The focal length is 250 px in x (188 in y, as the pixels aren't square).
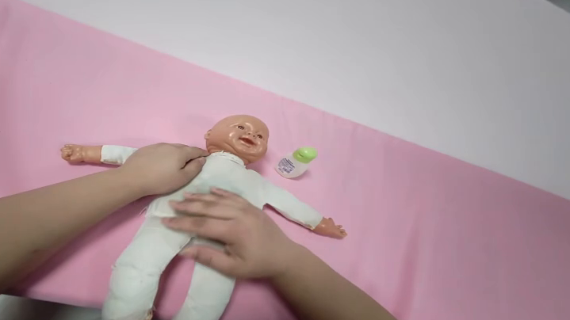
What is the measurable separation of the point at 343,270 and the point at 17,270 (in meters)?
0.45

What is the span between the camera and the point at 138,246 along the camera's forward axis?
0.24 meters

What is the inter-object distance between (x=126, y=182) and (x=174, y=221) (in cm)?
9.0

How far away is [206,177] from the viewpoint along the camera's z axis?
14.11 inches

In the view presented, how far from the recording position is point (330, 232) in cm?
46.3

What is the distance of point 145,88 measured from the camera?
0.53m

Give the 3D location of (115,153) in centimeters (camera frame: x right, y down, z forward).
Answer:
(-26.3, -1.4, 33.8)

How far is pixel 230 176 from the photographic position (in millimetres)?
380

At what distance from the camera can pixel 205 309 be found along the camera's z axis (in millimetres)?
238

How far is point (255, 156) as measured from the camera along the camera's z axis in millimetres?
421

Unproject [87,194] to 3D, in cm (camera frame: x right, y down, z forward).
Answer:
(-22.2, 5.0, 23.5)

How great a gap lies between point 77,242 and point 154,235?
4.25 inches

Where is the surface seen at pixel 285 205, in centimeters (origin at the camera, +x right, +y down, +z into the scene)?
(-0.3, 10.5, 43.9)

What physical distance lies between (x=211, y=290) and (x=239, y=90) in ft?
2.25

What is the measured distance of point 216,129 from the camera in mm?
432

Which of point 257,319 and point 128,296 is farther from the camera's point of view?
point 257,319

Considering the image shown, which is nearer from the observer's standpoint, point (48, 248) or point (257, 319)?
point (48, 248)

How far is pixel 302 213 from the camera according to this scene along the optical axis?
17.47 inches

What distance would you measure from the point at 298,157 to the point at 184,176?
9.33 inches

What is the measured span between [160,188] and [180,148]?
8.1cm
